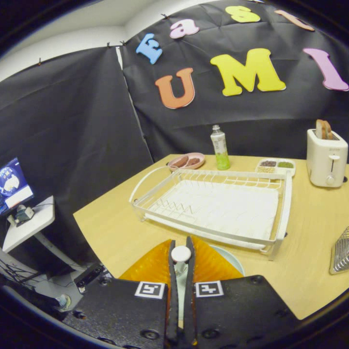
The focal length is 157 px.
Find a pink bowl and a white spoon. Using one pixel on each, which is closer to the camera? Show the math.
Pink bowl: pixel (186, 162), depth ≈ 83.5 cm
White spoon: pixel (180, 254), depth ≈ 10.4 cm
Depths: 10.4 < 83.5
Closer to the camera: white spoon
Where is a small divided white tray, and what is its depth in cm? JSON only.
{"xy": [276, 166], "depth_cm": 56.7}
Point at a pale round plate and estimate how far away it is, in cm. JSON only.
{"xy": [231, 258], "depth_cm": 23.3}
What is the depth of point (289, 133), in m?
0.603
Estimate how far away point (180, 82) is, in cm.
78.7
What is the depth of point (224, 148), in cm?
62.0
